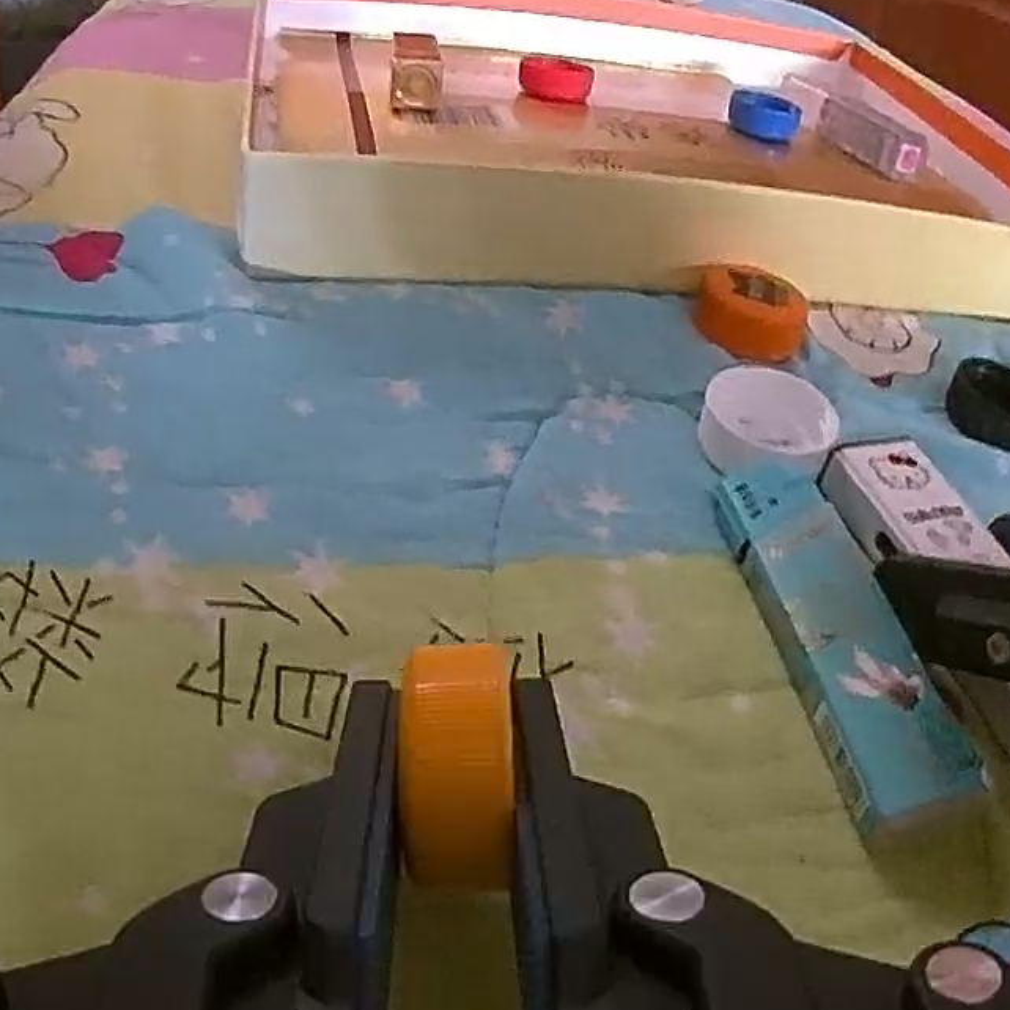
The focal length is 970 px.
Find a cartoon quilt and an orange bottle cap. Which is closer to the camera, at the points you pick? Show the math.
Cartoon quilt: at (151, 461), depth ≈ 17.7 cm
Orange bottle cap: at (453, 757), depth ≈ 9.9 cm
Depths: 9.9 < 17.7
Closer to the camera: orange bottle cap
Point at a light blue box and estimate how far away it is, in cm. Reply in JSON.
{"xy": [847, 653], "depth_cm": 15.2}
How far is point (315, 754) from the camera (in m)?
0.134
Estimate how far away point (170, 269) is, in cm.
23.3
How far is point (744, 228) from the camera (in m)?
0.249
